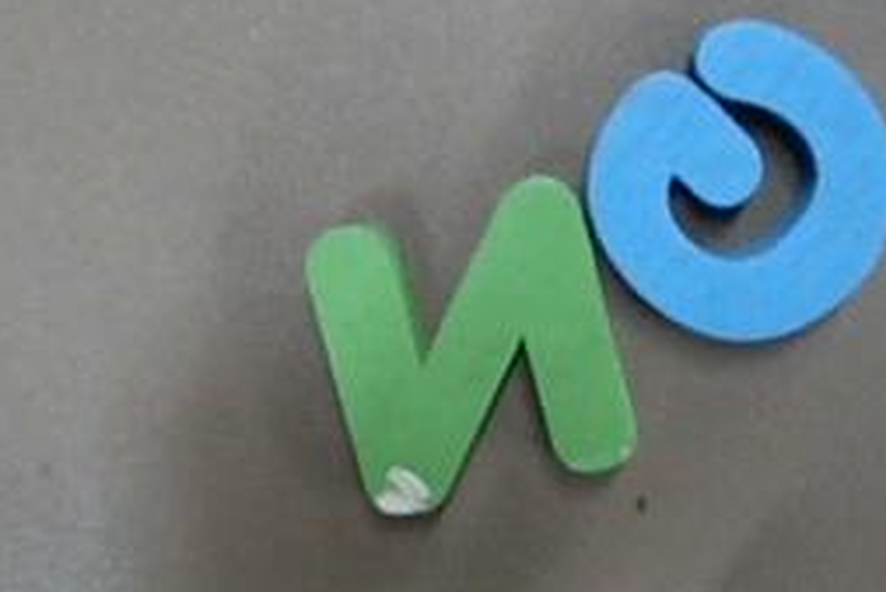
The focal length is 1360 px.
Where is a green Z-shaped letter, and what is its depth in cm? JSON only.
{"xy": [530, 296], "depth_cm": 14.3}
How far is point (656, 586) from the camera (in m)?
0.154
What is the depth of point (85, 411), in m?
0.153
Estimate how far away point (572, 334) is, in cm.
14.3
